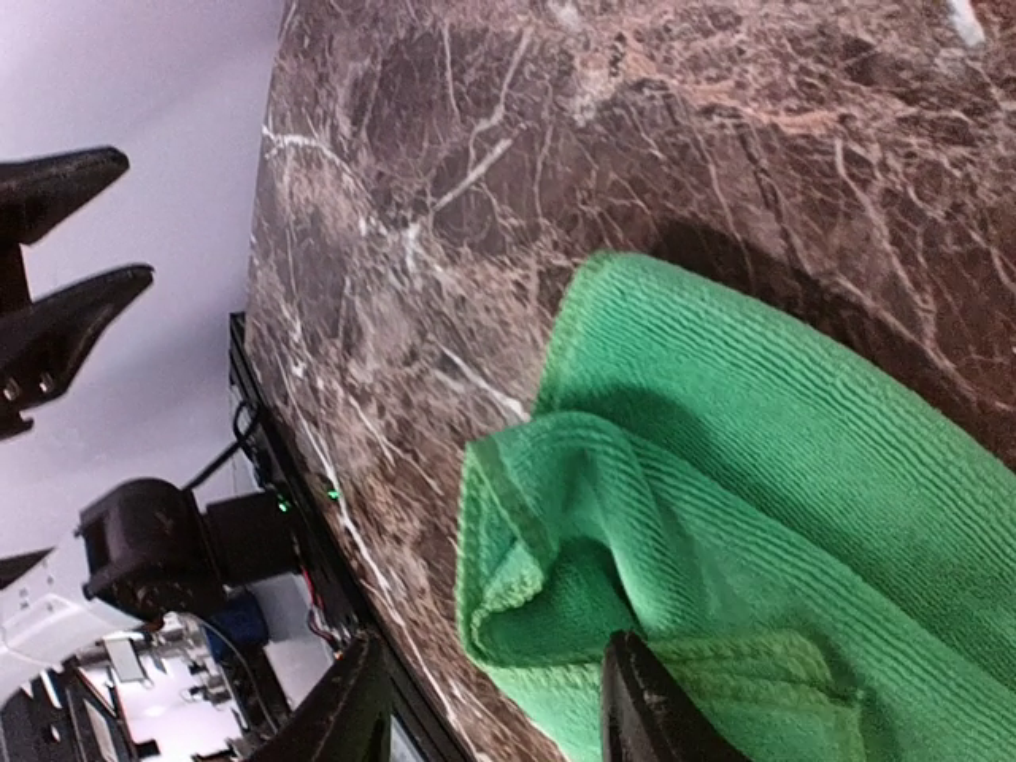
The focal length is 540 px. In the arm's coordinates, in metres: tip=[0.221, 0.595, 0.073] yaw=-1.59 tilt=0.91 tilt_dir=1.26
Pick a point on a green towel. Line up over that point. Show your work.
Green towel: at (721, 488)
Spot straight below the gripper: (565, 620)
Gap right in the image ≈ 0.019 m
Gap up in the image ≈ 0.029 m
Image right, in the arm's axes = (cos(yaw), sin(yaw)) = (cos(-1.59), sin(-1.59)) = (-0.019, -1.000)
Image up, in the arm's axes = (-sin(yaw), cos(yaw)) = (1.000, -0.019)
Move = gap right · image right + gap up · image up = 0.019 · (-0.019, -1.000) + 0.029 · (1.000, -0.019) = (0.029, -0.020) m
Target = tip + move = (0.221, 0.595) + (0.029, -0.020) = (0.250, 0.575) m
Distance to move = √(0.029² + (-0.020)²) = 0.035 m
Lined up already (within 0.02 m)? 0.035 ≥ 0.02, so no
